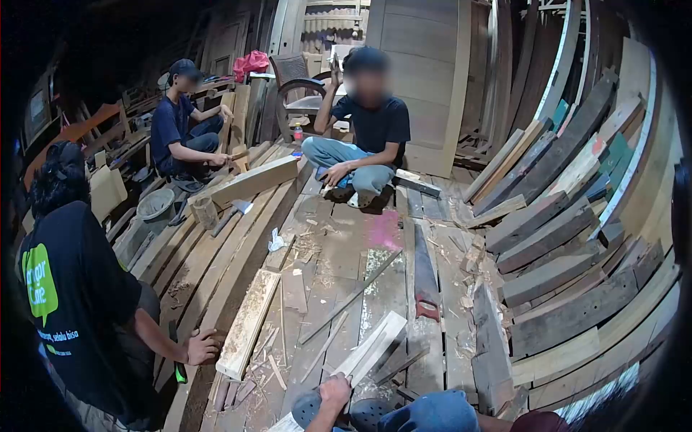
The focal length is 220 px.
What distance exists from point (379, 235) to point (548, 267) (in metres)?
0.893

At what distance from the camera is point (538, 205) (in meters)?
0.803

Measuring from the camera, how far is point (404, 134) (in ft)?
3.462

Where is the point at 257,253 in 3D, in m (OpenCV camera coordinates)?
(-0.407, 0.169, 0.895)

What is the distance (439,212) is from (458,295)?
1.930ft

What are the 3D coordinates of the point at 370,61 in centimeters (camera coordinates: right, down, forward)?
(9.2, -71.9, 86.2)

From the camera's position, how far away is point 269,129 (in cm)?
182.5

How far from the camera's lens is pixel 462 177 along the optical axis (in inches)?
64.84

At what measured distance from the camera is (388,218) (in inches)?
47.79

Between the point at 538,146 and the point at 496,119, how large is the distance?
73.2cm

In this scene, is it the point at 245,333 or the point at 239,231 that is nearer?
the point at 245,333

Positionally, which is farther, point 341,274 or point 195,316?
point 341,274

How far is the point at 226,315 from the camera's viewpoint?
64.7cm

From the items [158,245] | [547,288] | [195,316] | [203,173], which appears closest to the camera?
[195,316]

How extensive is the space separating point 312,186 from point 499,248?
119.5 cm

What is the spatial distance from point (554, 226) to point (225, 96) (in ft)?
7.639

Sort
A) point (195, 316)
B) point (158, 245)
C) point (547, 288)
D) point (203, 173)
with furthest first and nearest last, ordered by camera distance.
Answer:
point (203, 173), point (158, 245), point (547, 288), point (195, 316)

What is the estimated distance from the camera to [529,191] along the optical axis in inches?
36.80

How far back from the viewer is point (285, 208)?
113.7 cm

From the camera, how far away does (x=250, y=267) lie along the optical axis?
83.5 centimetres

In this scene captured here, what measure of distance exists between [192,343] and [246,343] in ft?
0.657

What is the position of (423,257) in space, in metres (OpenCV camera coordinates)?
(0.348, 0.207, 1.008)

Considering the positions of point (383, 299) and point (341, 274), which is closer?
point (383, 299)
